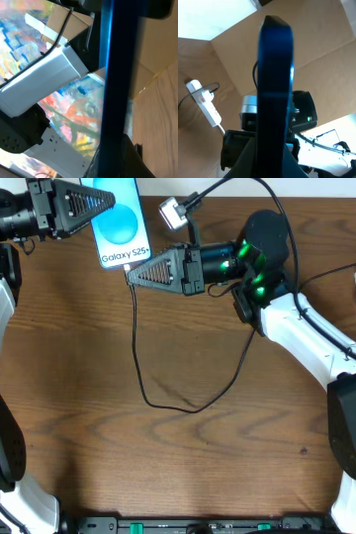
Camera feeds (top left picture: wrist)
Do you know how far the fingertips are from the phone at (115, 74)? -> Roughly 5.9 centimeters.
